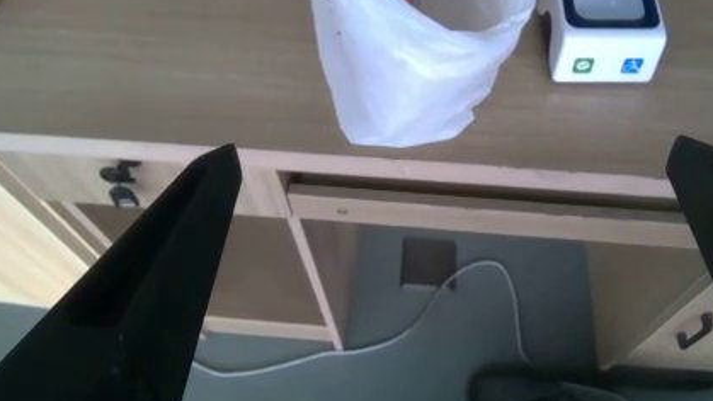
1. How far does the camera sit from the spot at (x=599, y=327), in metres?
1.015 m
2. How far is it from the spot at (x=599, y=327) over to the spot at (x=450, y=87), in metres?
0.811 m
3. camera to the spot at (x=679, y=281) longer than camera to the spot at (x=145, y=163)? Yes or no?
yes
